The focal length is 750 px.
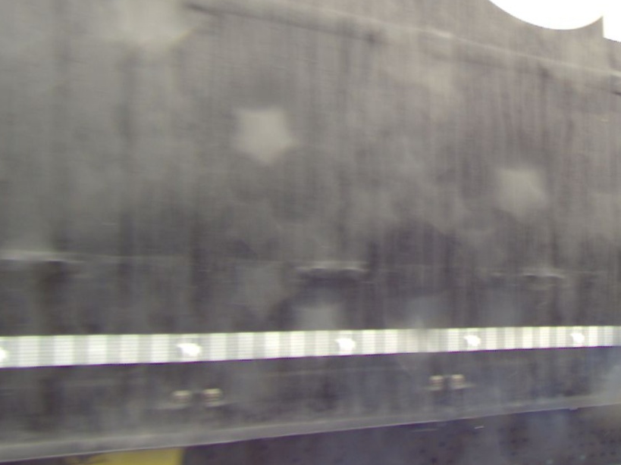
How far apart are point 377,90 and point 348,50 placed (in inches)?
4.2

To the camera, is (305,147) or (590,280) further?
(590,280)

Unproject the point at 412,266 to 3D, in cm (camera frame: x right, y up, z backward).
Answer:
(23, -7, -166)

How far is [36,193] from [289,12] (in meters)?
0.60

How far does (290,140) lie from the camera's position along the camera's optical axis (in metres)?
1.60

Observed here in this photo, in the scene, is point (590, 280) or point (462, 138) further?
point (590, 280)

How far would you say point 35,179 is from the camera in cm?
140

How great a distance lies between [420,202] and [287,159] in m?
0.32

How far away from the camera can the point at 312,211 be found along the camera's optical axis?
160 centimetres

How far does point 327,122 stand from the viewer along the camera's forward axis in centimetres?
161

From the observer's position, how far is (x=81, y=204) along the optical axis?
143cm

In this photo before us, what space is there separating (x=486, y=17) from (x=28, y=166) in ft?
3.47

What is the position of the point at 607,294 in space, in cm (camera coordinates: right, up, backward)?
(77, -16, -185)

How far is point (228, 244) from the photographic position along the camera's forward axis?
1.51m

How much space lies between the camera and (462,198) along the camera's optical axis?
5.75 feet

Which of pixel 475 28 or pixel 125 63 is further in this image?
pixel 475 28

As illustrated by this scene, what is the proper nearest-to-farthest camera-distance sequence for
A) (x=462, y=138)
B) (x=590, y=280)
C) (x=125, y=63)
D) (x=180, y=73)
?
(x=125, y=63) → (x=180, y=73) → (x=462, y=138) → (x=590, y=280)

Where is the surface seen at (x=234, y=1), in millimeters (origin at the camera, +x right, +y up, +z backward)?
(-141, 436, -1529)

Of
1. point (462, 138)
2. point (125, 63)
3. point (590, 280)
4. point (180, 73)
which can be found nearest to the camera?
point (125, 63)

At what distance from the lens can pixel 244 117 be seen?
5.03ft

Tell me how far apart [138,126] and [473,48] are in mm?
796

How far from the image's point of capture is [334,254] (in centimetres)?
159

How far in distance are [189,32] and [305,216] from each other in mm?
411
